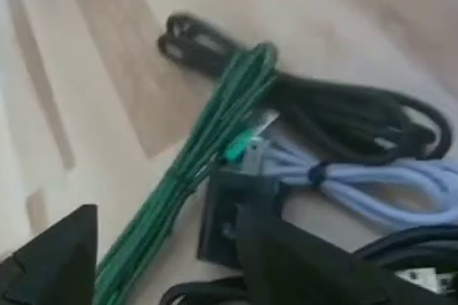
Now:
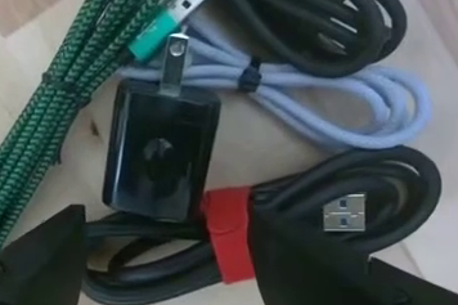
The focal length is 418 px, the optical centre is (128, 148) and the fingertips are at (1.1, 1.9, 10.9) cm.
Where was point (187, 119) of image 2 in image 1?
[256, 191]
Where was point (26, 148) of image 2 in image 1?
[148, 221]
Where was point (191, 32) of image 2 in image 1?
[273, 146]
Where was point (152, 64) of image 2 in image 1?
[241, 166]
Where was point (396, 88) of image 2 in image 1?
[451, 175]
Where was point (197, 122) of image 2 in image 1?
[264, 192]
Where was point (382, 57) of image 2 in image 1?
[436, 154]
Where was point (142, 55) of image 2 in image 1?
[232, 159]
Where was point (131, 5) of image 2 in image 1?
[224, 122]
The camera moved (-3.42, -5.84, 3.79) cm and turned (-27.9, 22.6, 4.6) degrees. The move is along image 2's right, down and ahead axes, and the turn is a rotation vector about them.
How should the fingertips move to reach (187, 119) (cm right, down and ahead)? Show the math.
Match in image 1: (256, 191)
Lens distortion: small
Corrected for the turn = (256, 191) rotated by (27.9, -22.6, -4.6) degrees = (82, -25)
Parallax in y = -25 - 119 = -144 px
Pixels from centre = -25 - 148 = -173 px
Depth = (focal length * move down - pixels from centre * move ahead) / parallax = (418 * (-5.84) - (-173) * 3.79) / (-144) = (-2441.12 - (-655.67)) / (-144) = -1785.45 / (-144) = 12.4 cm
Right of the camera = (x - centre x) * depth / focal length = (187 - 128) * 12.4 / 418 = 1.8 cm
Down from the camera = (y - centre y) * depth / focal length = (119 - 148) * 12.4 / 418 = -0.9 cm
Offset = (right, down, depth) - fingertips = (1.8, -0.9, 12.4) - (1.1, 1.9, 10.9) = (0.7, -2.8, 1.5) cm
Between the fingers? no
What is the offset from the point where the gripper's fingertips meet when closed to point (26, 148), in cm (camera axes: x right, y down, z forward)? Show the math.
Match in image 1: (148, 221)
Lens distortion: small
Corrected for the turn = (148, 221) rotated by (27.9, -22.6, -4.6) degrees = (-31, 13)
Parallax in y = 13 - 148 = -135 px
Pixels from centre = 13 - 148 = -135 px
Depth = (focal length * move down - pixels from centre * move ahead) / parallax = (418 * (-5.84) - (-135) * 3.79) / (-135) = (-2441.12 - (-511.65)) / (-135) = -1929.47 / (-135) = 14.3 cm
Right of the camera = (x - centre x) * depth / focal length = (26 - 128) * 14.3 / 418 = -3.5 cm
Down from the camera = (y - centre y) * depth / focal length = (148 - 148) * 14.3 / 418 = 0.0 cm
Offset = (right, down, depth) - fingertips = (-3.5, 0.0, 14.3) - (1.1, 1.9, 10.9) = (-4.6, -1.9, 3.4) cm
Between the fingers? no
